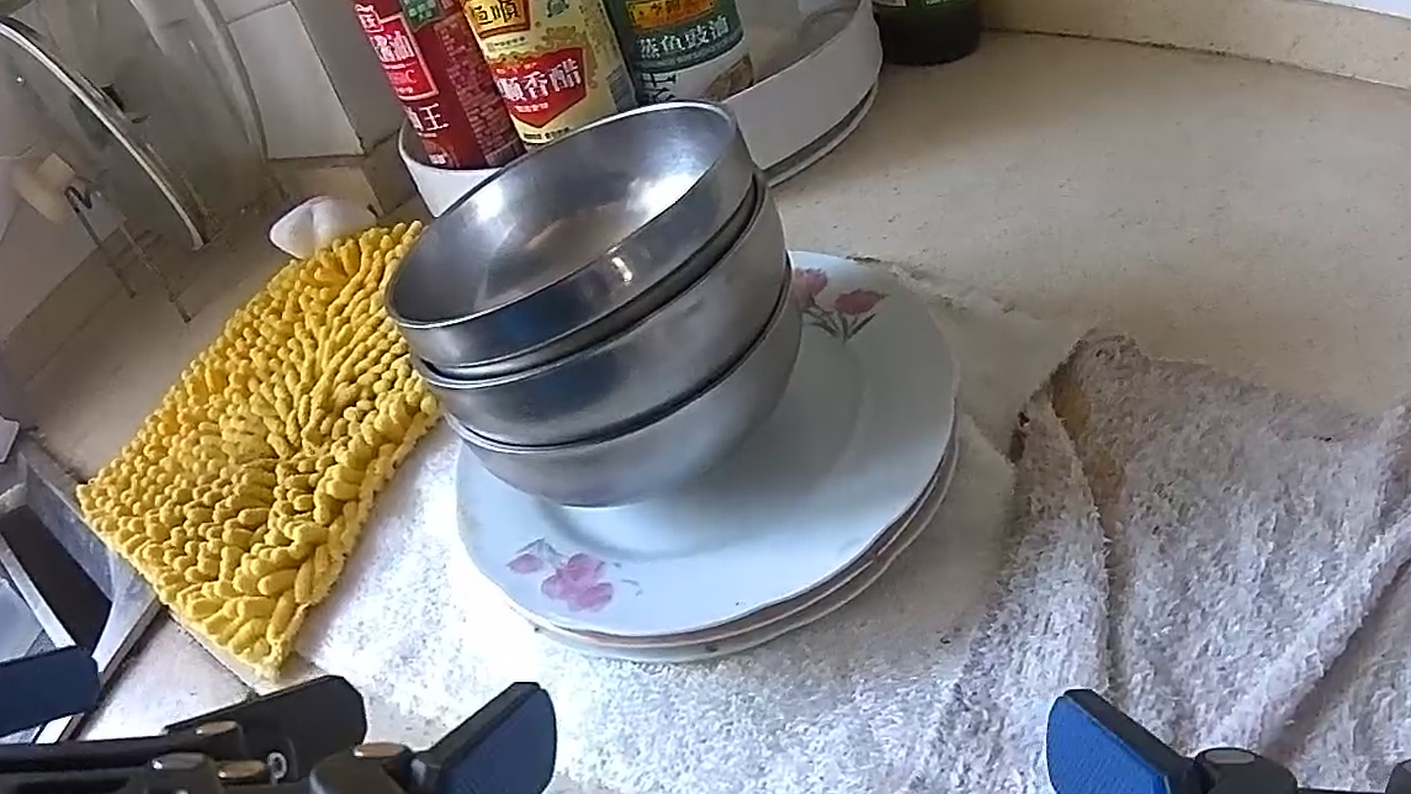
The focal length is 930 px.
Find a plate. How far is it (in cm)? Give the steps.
Pixel: (858, 435)
Edge pixels: (509, 597), (942, 339)
Size in the image = sqrt((942 - 509)^2 + (597 - 339)^2) = 504 px
Actual size ≈ 15.4 cm
Distance = focal length * actual size / size in the image = 930 * 15.4 / 504 = 28.4 cm
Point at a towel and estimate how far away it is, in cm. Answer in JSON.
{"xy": [1276, 575], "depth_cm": 23.9}
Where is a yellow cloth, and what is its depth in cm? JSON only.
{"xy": [242, 491], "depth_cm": 35.4}
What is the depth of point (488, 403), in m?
0.230
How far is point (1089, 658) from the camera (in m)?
0.231
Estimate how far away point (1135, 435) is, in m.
0.284
